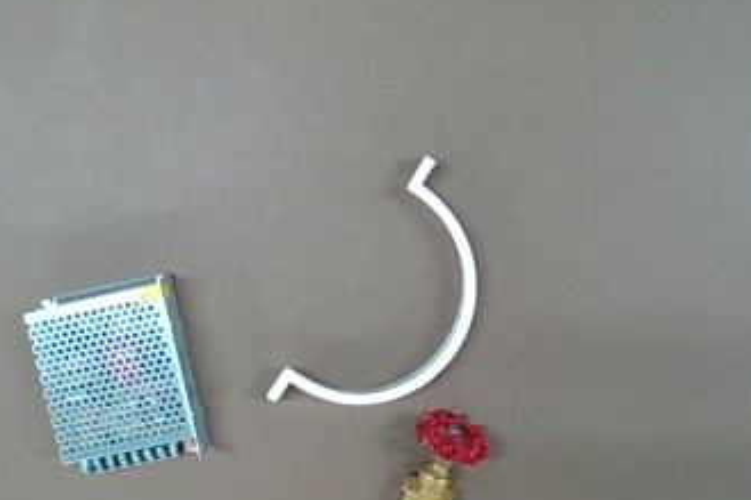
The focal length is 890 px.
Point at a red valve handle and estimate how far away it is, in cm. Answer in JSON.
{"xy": [459, 441], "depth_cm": 59.7}
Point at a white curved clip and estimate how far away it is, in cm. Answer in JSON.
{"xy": [421, 190], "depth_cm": 59.4}
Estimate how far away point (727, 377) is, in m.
0.615
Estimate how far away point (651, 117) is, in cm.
59.8
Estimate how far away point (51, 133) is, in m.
0.628
